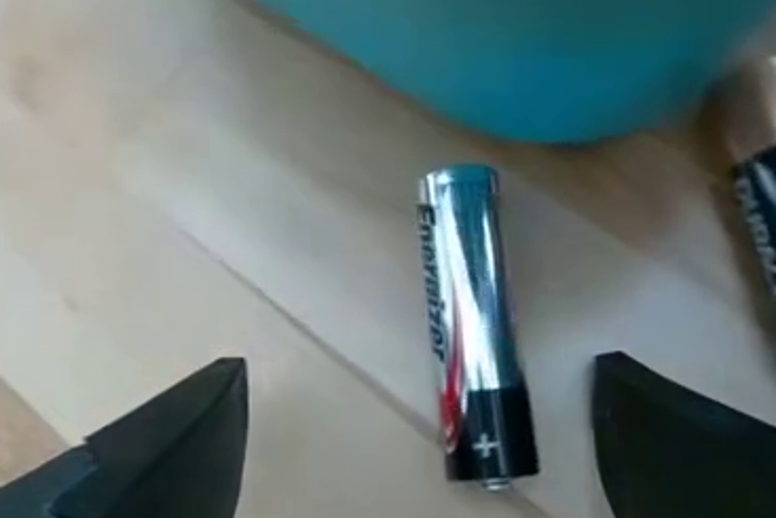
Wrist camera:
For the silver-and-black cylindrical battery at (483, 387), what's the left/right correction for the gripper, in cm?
Roughly 0.8 centimeters to the right for the silver-and-black cylindrical battery at (483, 387).
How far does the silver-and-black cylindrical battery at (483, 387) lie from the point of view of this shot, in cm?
Its depth is about 9.8 centimeters.
